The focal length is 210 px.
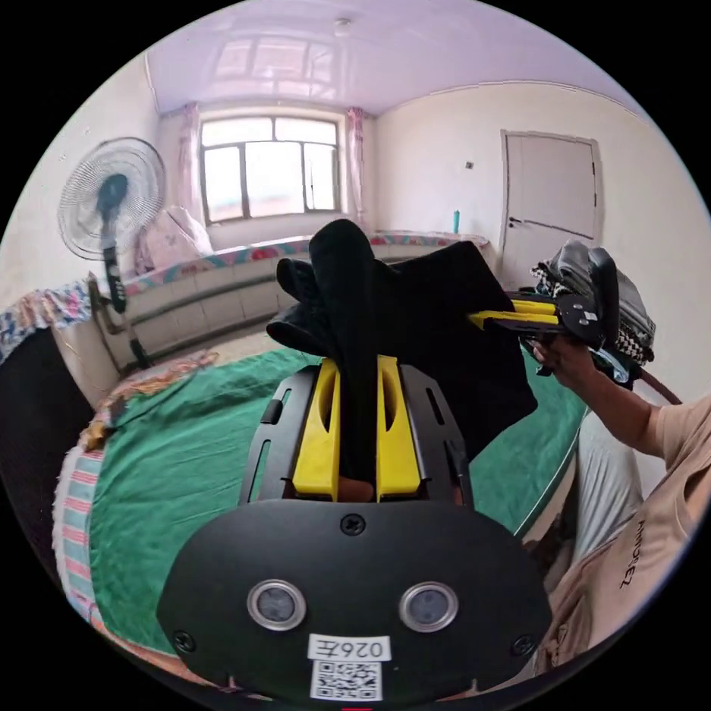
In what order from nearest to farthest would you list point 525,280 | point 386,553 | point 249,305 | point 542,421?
point 386,553
point 542,421
point 249,305
point 525,280

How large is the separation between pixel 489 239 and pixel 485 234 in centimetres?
10.7

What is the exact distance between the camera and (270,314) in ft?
5.846

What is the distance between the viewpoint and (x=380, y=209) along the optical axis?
175.38 inches

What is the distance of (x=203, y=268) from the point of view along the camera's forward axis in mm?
1319

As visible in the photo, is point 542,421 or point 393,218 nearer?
point 542,421

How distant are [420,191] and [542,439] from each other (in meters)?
4.753

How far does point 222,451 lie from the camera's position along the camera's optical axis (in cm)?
54.2

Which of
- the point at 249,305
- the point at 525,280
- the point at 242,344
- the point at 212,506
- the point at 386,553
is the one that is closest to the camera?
the point at 386,553

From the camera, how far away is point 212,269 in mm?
1360

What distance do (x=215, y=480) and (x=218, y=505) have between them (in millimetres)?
79

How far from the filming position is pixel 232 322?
164.4 cm

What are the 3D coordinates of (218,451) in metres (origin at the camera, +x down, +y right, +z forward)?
(0.291, -0.426, 0.541)

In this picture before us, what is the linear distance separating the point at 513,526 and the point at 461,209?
14.391ft

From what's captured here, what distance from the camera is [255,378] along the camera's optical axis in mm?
819

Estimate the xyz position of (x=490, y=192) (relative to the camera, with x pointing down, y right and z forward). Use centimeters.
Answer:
(-273.1, 222.0, 251.4)

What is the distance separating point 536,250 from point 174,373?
4.351m

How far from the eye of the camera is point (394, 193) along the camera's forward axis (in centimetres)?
398.7

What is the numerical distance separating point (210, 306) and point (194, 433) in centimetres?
126.8

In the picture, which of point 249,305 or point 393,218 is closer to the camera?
point 249,305

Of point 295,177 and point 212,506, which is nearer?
point 212,506

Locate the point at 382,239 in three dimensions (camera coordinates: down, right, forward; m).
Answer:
(-1.212, 0.281, 2.044)

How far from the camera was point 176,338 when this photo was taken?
4.613 feet
